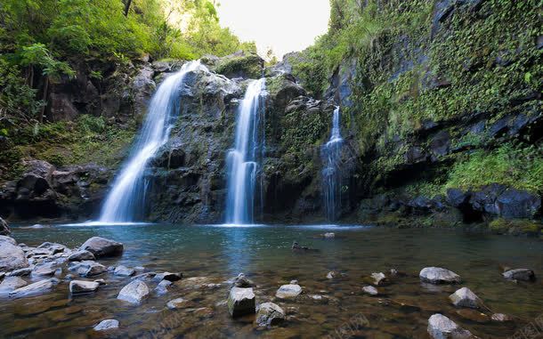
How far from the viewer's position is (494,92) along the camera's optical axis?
10.0 meters

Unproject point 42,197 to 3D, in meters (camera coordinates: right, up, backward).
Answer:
(-10.43, -1.26, -13.77)

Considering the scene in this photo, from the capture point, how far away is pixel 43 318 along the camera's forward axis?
2.93 meters

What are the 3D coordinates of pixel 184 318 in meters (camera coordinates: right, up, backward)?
(-0.84, -1.45, -2.94)

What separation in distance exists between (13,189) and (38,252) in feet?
32.3

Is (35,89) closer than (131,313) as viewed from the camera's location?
No

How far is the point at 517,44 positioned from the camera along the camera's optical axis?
31.9ft

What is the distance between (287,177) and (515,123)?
28.1 feet

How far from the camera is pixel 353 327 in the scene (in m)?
2.74

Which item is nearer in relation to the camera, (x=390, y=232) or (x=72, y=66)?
(x=390, y=232)

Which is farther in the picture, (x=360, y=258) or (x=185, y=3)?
(x=185, y=3)

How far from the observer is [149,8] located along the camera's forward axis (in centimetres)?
3075

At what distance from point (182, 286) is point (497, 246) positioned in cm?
681

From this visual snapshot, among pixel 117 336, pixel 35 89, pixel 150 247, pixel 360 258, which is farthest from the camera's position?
pixel 35 89

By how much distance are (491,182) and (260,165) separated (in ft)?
30.1

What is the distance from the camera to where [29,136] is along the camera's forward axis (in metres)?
15.7

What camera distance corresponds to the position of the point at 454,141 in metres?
11.1

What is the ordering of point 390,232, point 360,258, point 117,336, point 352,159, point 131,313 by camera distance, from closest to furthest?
point 117,336 → point 131,313 → point 360,258 → point 390,232 → point 352,159

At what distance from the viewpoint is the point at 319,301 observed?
341 cm

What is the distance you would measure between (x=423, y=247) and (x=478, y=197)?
4140 millimetres

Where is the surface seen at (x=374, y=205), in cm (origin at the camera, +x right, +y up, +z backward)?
(449, -159, -1322)

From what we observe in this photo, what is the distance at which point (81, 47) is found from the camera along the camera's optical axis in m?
19.2

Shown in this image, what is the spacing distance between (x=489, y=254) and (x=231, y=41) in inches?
1445
